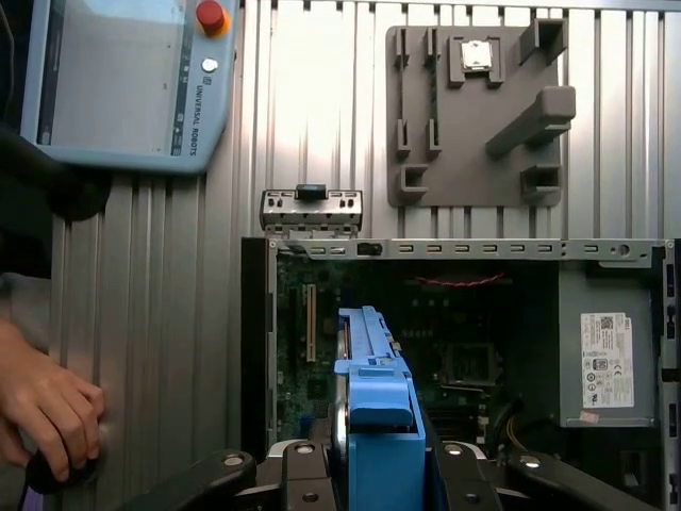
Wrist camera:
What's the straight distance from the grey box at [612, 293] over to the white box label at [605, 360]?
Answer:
5.6 centimetres.
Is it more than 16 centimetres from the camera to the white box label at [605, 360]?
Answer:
Yep.
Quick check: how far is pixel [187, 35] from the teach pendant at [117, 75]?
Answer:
9.2 centimetres.
